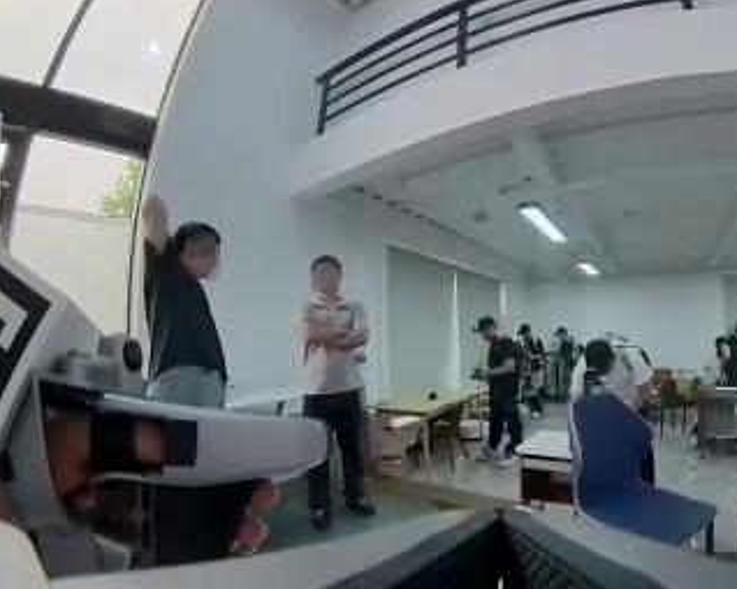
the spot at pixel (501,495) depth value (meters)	2.33
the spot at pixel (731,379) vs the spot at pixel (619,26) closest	spot at pixel (619,26)
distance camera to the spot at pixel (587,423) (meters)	1.01
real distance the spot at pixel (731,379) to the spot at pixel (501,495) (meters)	3.00
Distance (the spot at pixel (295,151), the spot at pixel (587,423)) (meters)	3.26
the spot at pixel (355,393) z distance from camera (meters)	2.23
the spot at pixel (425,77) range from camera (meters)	2.58
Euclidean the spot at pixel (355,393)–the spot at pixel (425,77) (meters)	2.37
